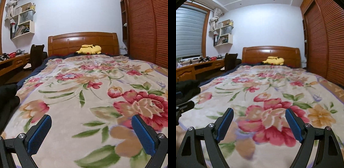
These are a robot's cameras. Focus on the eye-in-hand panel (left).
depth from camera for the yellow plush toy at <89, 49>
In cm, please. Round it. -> It's 158 cm away.
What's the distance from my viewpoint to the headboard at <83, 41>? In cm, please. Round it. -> Its depth is about 171 cm.
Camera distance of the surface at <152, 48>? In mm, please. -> Approximately 947 mm.
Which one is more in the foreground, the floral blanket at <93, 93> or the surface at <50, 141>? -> The surface at <50, 141> is nearer.
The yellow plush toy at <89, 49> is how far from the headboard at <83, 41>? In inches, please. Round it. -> Straight line: 12 in.
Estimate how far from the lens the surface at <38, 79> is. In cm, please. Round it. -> That's 74 cm.
